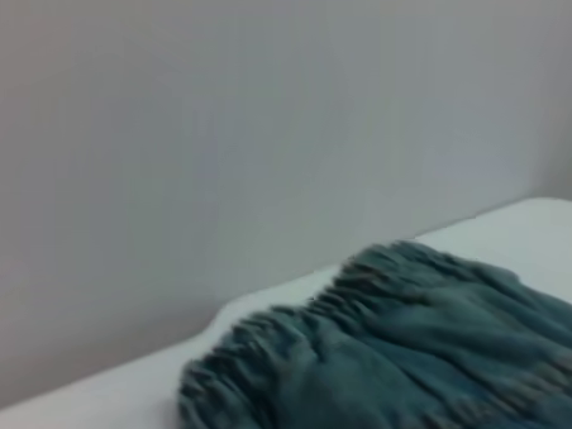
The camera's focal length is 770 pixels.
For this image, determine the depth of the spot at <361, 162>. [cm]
52.4

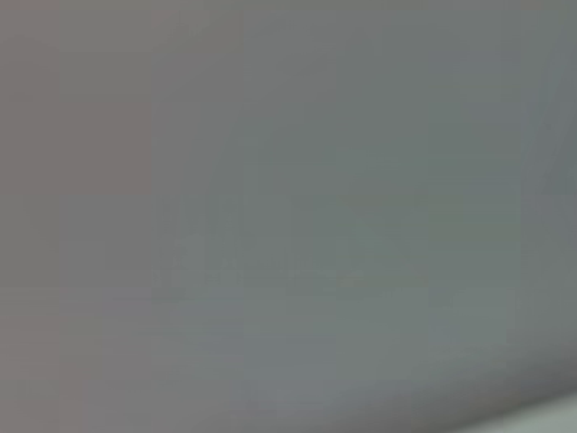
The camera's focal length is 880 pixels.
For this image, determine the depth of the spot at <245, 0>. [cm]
30.3

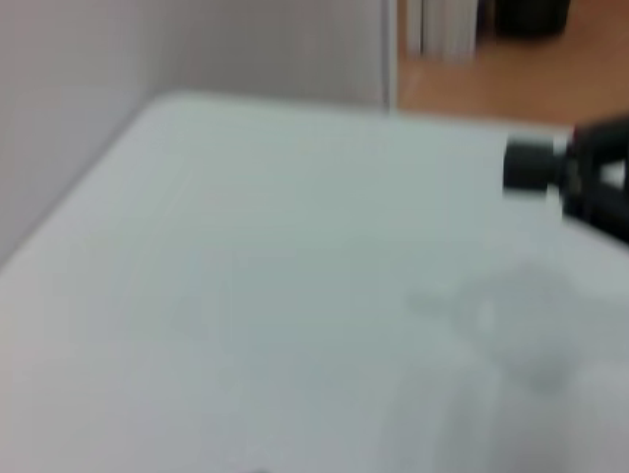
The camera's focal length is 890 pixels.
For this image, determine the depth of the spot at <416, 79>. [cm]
216.9

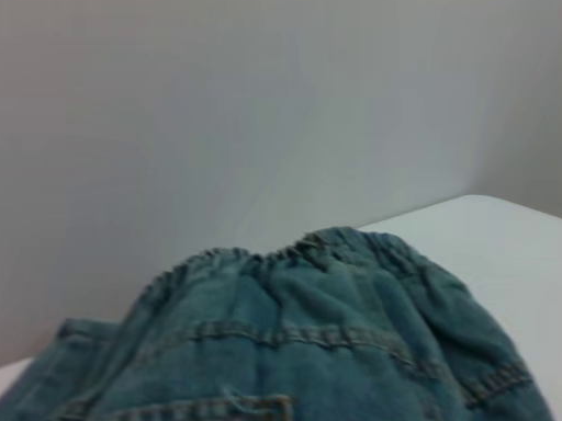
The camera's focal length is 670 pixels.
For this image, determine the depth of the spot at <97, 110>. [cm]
35.3

